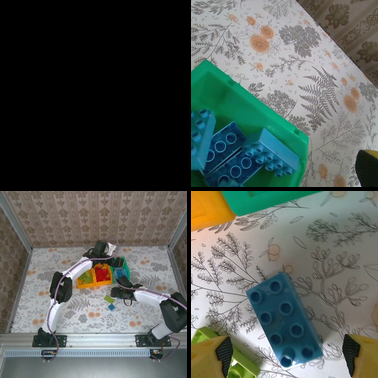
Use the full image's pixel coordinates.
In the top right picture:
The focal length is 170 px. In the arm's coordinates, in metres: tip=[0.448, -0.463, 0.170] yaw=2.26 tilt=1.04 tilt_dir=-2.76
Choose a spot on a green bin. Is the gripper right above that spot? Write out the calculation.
Green bin: pixel (254, 109)
Where the gripper would land: (222, 175)
Error right in the image ~ 0.016 m
Error up in the image ~ 0.062 m
Image right, in the arm's axes = (cos(yaw), sin(yaw)) = (cos(2.26), sin(2.26)) = (-0.636, 0.772)
Image up, in the arm's axes = (-sin(yaw), cos(yaw)) = (-0.772, -0.636)
Move = error right * image right + error up * image up = 0.016 * (-0.636, 0.772) + 0.062 * (-0.772, -0.636) = (-0.058, -0.027) m
Target = tip + move = (0.448, -0.463) + (-0.058, -0.027) = (0.390, -0.490) m
Length of the move = sqrt((-0.058)**2 + (-0.027)**2) = 0.064 m
Lined up (within 0.02 m)? 0.064 >= 0.02, so no
